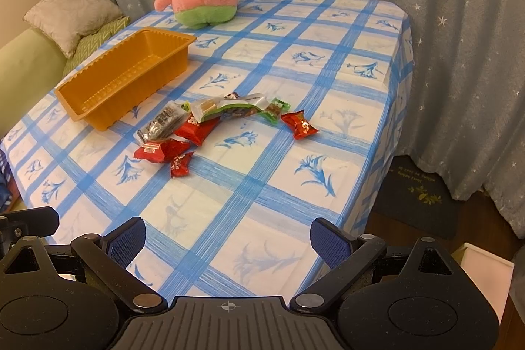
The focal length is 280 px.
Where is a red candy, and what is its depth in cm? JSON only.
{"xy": [295, 121], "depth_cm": 34.4}
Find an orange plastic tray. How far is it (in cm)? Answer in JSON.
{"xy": [122, 69], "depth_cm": 59.5}
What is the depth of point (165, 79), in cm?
50.6
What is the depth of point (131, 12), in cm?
130.9
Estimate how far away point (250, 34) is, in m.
0.574
